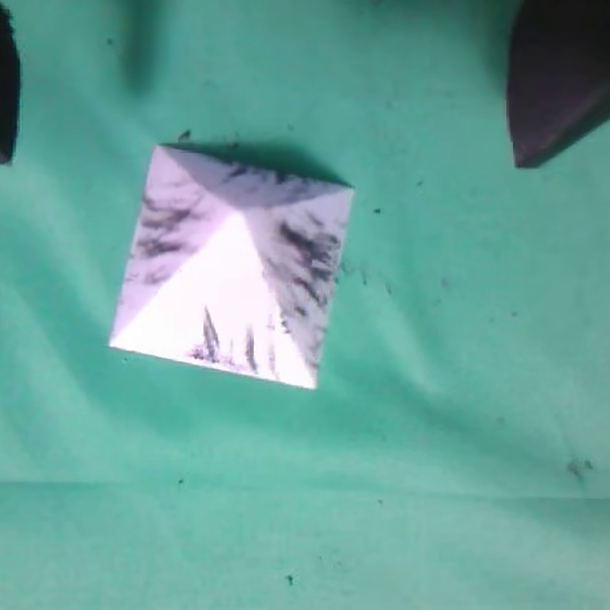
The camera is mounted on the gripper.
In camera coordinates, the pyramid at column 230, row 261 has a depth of 7.4 inches.
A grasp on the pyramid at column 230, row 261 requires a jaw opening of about 2.4 inches.
